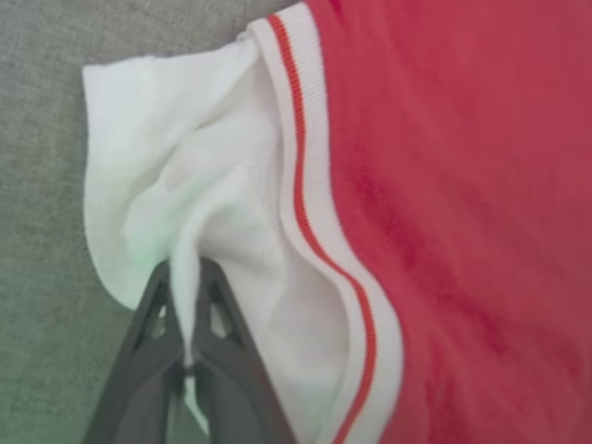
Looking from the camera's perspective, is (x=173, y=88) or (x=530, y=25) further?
(x=530, y=25)

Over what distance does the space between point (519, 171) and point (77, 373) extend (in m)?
0.162

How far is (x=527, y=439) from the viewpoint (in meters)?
0.168

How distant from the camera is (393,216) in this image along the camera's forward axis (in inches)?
5.88

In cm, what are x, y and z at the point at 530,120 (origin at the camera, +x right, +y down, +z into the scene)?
(8.5, -3.8, 19.7)

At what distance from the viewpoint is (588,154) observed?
21.8 centimetres

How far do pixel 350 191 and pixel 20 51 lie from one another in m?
0.094

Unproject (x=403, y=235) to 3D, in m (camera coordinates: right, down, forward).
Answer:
(0.031, 0.004, 0.155)

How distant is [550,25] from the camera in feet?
0.677

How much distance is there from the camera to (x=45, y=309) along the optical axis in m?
0.106

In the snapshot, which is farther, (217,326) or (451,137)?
(451,137)

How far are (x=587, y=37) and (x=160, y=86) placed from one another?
0.189 m

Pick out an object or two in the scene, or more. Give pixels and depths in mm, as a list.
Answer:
- white sleeve (178, 144): 117 mm

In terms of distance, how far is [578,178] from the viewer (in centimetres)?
21.3

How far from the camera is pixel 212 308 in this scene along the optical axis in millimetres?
86

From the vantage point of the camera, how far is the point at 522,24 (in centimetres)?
19.6

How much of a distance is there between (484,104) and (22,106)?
5.93 inches

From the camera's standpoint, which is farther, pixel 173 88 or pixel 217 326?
pixel 173 88
